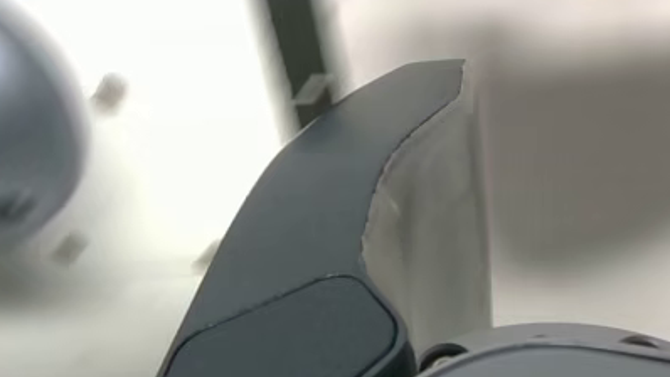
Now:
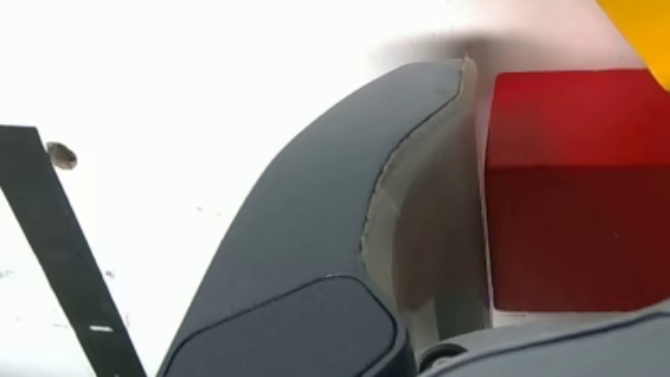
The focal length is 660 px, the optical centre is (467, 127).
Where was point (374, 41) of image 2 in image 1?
out of view
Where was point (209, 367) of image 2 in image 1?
on the gripper
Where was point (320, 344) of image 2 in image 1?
on the gripper
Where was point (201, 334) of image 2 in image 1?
on the gripper
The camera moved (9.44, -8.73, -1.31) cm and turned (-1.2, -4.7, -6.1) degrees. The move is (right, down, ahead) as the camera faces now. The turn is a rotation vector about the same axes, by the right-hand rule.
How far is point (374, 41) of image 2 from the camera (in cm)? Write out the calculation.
Match in image 1: out of view, so can't triangulate
Estimated depth ≈ 15.8 cm
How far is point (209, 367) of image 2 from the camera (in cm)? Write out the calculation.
Match in image 1: it moves with the camera, so can't triangulate
Estimated depth ≈ 6.7 cm
